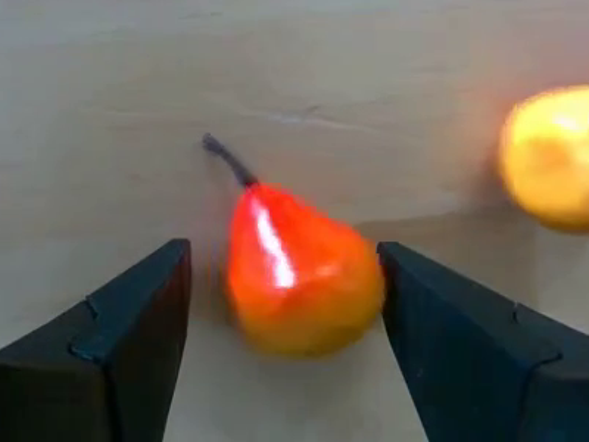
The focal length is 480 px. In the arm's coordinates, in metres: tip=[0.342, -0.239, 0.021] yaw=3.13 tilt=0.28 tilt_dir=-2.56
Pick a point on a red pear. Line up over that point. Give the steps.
Red pear: at (301, 273)
Spot straight below the gripper: (281, 263)
Gap right in the image ≈ -0.003 m
Gap up in the image ≈ 0.006 m (as if seen from straight overhead; perspective puts the point's pixel below the landing spot)
Image right, in the arm's axes = (cos(yaw), sin(yaw)) = (cos(3.13), sin(3.13)) = (-1.000, 0.012)
Image up, in the arm's axes = (-sin(yaw), cos(yaw)) = (-0.012, -1.000)
Move = gap right × image right + gap up × image up = -0.003 × (-1.000, 0.012) + 0.006 × (-0.012, -1.000) = (0.003, -0.006) m
New position = tip + move = (0.342, -0.239) + (0.003, -0.006) = (0.345, -0.245) m
Length of the move = √(0.003² + (-0.006)²) = 0.007 m
Already lined up (within 0.02 m)? 0.007 < 0.02, so yes
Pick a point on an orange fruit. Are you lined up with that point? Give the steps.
Orange fruit: at (588, 156)
Spot straight below the gripper: (281, 263)
Gap right in the image ≈ 0.053 m
Gap up in the image ≈ 0.026 m
Image right, in the arm's axes = (cos(yaw), sin(yaw)) = (cos(3.13), sin(3.13)) = (-1.000, 0.012)
Image up, in the arm's axes = (-sin(yaw), cos(yaw)) = (-0.012, -1.000)
Move = gap right × image right + gap up × image up = 0.053 × (-1.000, 0.012) + 0.026 × (-0.012, -1.000) = (-0.053, -0.025) m
New position = tip + move = (0.342, -0.239) + (-0.053, -0.025) = (0.289, -0.264) m
Length of the move = √((-0.053)² + (-0.025)²) = 0.059 m
Lined up (within 0.02 m)? 0.059 ≥ 0.02, so no
